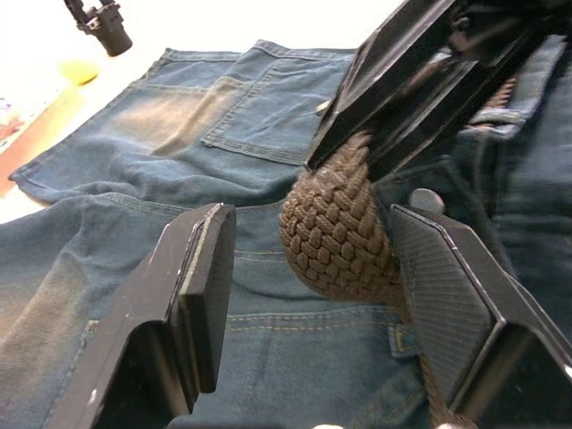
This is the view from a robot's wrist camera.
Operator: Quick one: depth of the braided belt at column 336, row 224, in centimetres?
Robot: Approx. 10.4 cm
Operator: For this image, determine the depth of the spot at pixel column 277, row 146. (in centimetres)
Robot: Approx. 30.5 cm
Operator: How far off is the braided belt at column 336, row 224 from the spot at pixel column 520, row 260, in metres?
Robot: Approx. 0.130 m
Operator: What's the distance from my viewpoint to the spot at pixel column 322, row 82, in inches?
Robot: Approx. 13.8 in
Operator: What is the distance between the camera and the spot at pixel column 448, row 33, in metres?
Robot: Approx. 0.104 m
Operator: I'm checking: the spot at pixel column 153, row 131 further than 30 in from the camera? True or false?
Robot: False
